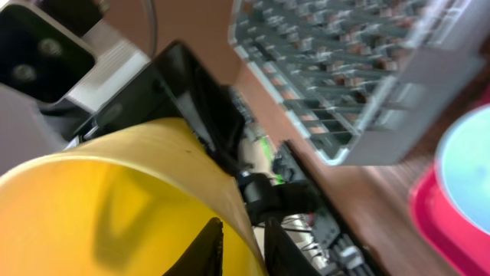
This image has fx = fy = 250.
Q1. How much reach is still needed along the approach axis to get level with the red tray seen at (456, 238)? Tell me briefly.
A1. The approach-axis offset between the TCP and the red tray seen at (456, 238) is 5.3 in.

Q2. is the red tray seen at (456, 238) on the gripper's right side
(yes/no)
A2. yes

